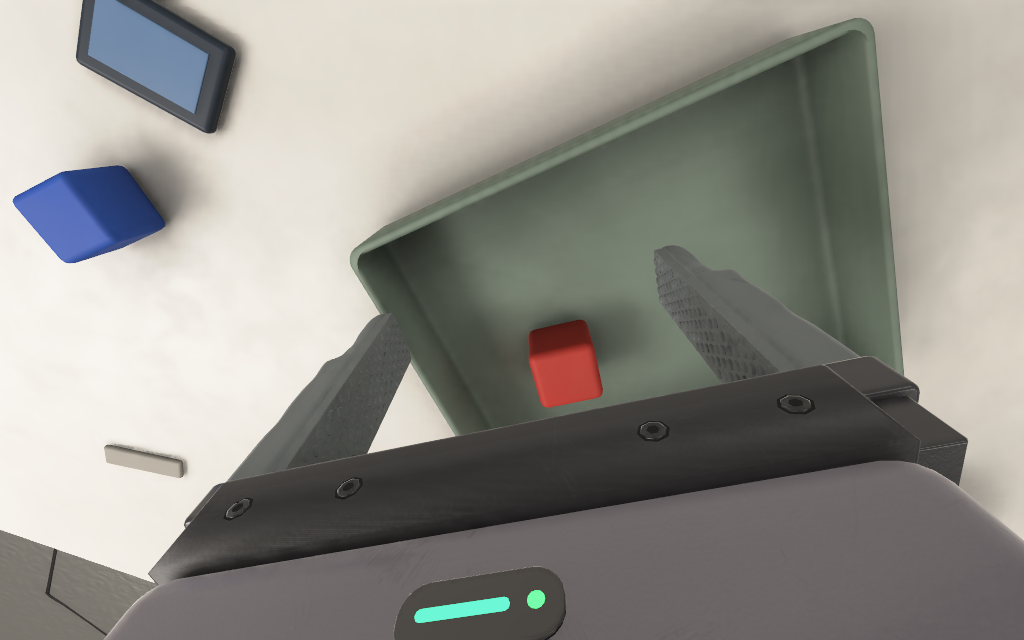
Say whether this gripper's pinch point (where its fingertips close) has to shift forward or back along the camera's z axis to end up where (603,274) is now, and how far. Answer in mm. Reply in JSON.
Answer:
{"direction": "forward", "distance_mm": 49}

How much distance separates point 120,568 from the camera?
359mm

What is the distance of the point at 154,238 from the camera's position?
239mm

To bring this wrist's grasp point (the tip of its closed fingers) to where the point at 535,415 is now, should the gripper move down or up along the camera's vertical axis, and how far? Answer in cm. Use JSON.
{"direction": "down", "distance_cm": 6.6}

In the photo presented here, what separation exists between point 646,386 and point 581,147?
153mm

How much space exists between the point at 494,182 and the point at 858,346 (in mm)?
213

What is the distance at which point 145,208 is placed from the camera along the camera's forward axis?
0.224 m

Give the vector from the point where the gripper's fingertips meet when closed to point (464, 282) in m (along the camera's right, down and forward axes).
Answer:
(-0.032, -0.015, 0.054)

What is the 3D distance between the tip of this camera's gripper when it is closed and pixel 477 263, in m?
0.060

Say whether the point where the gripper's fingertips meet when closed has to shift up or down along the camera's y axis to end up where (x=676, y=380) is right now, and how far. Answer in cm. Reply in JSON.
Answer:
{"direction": "down", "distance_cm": 4.2}

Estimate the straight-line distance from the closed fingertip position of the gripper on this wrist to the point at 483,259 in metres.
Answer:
0.059

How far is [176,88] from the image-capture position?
19.9cm

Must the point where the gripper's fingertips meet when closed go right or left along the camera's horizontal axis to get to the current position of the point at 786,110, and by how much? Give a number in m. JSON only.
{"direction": "right", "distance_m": 0.120}

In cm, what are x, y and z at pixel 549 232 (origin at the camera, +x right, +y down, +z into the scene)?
(2.0, -4.6, 22.6)

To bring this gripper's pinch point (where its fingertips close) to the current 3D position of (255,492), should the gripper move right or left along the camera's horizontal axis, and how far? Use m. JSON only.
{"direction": "left", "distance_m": 0.052}

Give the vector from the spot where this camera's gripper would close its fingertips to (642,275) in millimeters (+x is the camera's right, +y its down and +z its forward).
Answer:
(65, -19, 49)

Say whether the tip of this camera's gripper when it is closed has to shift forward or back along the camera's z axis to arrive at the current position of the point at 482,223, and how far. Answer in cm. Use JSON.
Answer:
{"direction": "forward", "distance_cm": 4.0}

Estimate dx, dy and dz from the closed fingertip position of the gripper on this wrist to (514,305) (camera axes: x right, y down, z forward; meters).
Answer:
(-0.004, -0.003, 0.059)

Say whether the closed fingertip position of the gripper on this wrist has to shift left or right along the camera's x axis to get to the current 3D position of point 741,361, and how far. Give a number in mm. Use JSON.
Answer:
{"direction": "right", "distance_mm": 51}

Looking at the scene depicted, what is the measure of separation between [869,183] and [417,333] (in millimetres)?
212
